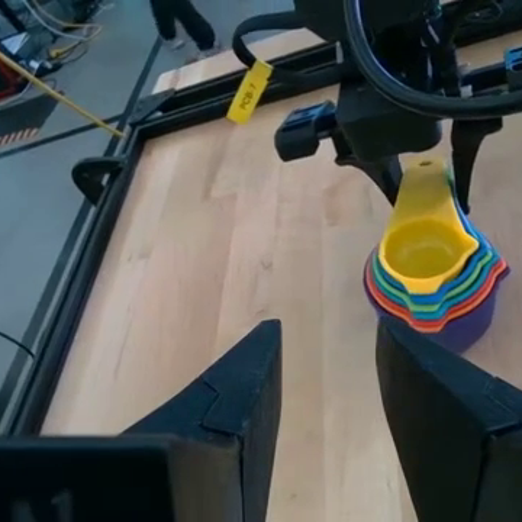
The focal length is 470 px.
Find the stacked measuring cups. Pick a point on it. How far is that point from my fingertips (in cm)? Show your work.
Where the fingertips would meet: at (330, 347), depth ≈ 11.0 cm
Stacked measuring cups: at (435, 276), depth ≈ 27.6 cm
Ahead = object depth − fingertip depth = 27.6 − 11.0 = 16.6 cm
Right of the fingertips ≈ 7.8 cm
Down from the fingertips ≈ -1.3 cm
Distance = √(ahead² + right² + down²) = √(16.6² + 7.8² + (-1.3)²) = 18.4 cm
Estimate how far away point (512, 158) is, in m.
0.397
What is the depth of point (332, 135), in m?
0.307
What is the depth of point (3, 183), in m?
2.734
